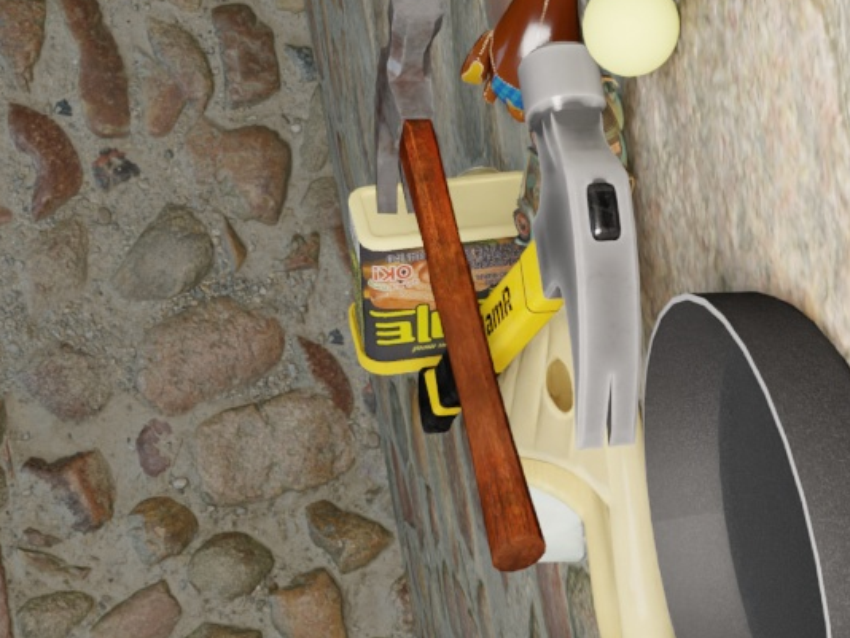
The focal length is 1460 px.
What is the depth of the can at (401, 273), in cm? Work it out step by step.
Opposite edges: (370, 185), (371, 373)
Physical size ≈ 12.1 cm
Size in the image = √((371 − 370)² + (373 − 185)²) = 188 px
Depth = focal length × physical size ÷ size in the image = 1460 × 12.1 ÷ 188 = 94.0 cm
